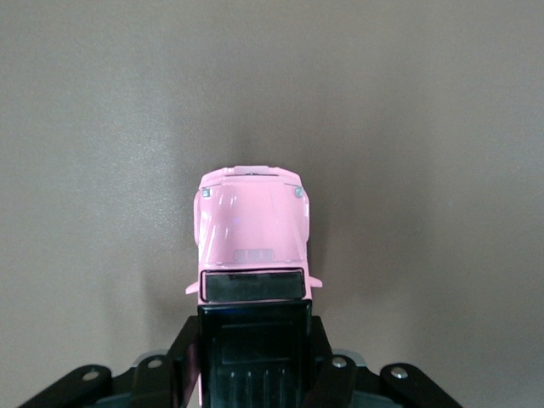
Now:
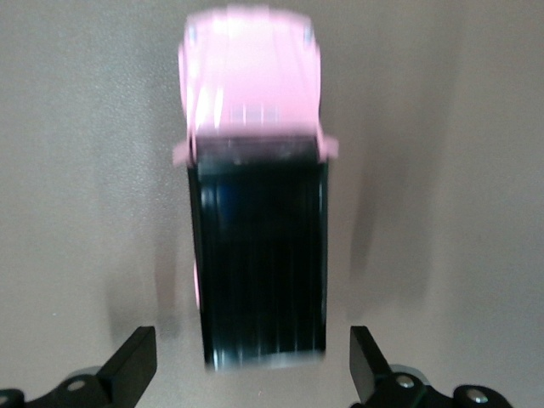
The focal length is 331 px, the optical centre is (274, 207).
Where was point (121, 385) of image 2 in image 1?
on the gripper
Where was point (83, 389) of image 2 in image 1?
on the gripper
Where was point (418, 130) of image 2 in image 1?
out of view
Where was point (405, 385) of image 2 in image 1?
on the gripper
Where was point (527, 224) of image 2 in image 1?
out of view
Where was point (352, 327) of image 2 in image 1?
on the gripper
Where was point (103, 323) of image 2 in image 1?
out of view
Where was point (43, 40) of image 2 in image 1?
out of view
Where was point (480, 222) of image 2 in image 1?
out of view
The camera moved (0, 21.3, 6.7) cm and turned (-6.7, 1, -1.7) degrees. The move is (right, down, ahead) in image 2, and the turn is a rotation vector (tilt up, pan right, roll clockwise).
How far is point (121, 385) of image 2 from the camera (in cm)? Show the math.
Match in image 1: it moves with the camera, so can't triangulate
Depth by eye ≈ 11.7 cm
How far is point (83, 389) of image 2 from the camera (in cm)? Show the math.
Match in image 1: it moves with the camera, so can't triangulate
Depth by eye ≈ 10.1 cm
